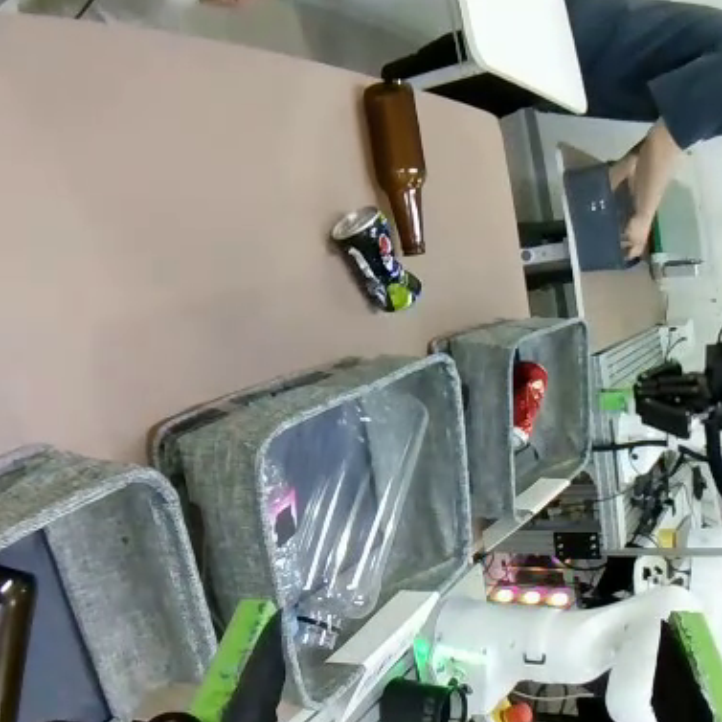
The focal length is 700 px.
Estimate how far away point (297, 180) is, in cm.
61.0
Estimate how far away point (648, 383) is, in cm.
68.5
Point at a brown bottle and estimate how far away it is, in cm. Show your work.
Position in the image: (393, 125)
Edge pixels: (376, 172), (424, 164)
Span in pixels = sqrt((424 - 376)^2 + (172 - 164)^2) = 49 px
Physical span: about 5.1 cm
Depth = focal length * physical span / span in pixels = 700 * 5.1 / 49 = 72.9 cm
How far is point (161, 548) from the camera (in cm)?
37.5
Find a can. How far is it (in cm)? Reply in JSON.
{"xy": [362, 230], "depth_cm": 64.5}
